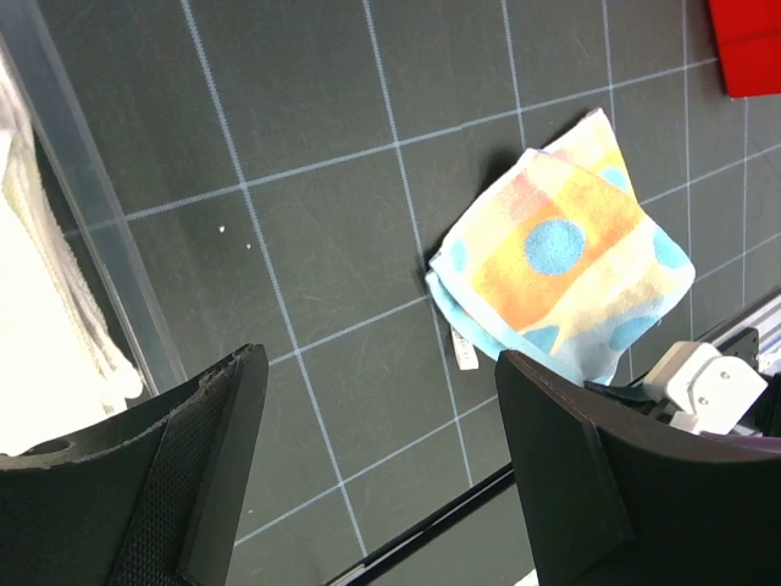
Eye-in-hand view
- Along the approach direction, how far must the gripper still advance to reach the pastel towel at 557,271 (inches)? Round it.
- 6 in ahead.
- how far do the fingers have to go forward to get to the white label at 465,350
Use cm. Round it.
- The white label at 465,350: 12 cm.
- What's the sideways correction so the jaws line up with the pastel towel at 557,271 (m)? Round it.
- Maybe 0.13 m right.
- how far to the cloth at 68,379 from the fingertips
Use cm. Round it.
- I'd put it at 12 cm.
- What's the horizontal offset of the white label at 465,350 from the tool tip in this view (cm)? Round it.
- It comes to 6 cm right.
